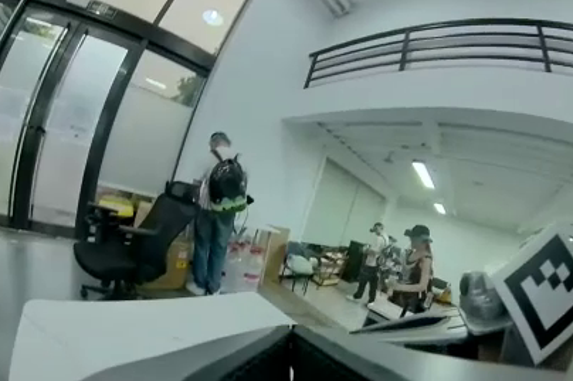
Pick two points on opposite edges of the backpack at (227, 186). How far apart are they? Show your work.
True size ≈ 44.0 cm
Edge pixels: (227, 159), (227, 211)
Size in the image = 211 - 159 = 52 px
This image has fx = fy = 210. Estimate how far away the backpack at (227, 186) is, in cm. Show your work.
Distance from the camera = focal length * true size / size in the image = 210 * 44.0 / 52 = 177.7 cm
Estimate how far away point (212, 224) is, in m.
1.943
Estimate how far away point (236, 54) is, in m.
2.378
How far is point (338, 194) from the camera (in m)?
4.512
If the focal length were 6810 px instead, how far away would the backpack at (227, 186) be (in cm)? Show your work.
Distance from the camera = focal length * true size / size in the image = 6810 * 44.0 / 52 = 5762.3 cm
